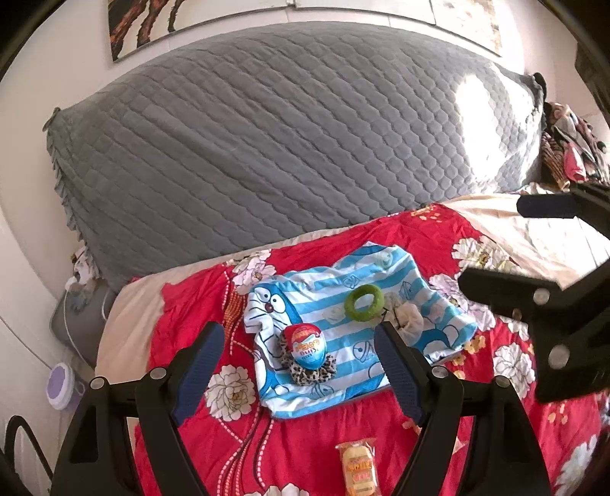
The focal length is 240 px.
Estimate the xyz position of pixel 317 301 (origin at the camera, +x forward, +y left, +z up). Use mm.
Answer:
(451, -29, -81)

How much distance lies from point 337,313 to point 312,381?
0.458 feet

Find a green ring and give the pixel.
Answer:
[363,300]

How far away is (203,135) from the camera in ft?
1.540

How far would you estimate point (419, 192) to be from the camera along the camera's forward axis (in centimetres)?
68.2

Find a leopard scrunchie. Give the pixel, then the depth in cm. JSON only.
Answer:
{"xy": [312, 377], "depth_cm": 31.9}

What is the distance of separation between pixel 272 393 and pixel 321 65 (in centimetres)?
69.1

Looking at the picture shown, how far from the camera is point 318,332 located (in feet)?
1.134

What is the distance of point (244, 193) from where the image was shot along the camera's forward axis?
1.873 feet

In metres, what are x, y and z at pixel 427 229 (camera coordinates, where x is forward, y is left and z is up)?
(0.527, -0.314, 0.074)

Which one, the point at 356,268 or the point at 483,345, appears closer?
the point at 483,345

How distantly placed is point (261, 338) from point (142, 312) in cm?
36.1

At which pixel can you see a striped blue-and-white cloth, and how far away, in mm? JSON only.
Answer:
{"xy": [355, 332], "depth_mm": 384}

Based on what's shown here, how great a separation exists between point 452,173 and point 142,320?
104.2cm

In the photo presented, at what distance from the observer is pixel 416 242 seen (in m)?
0.508

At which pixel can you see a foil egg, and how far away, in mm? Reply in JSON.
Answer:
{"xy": [308, 345], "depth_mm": 321}

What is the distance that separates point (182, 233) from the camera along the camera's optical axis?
1.889 ft

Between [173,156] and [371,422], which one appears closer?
[371,422]

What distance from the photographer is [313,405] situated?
263 mm

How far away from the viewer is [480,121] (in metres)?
0.583

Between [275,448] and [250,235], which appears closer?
[275,448]
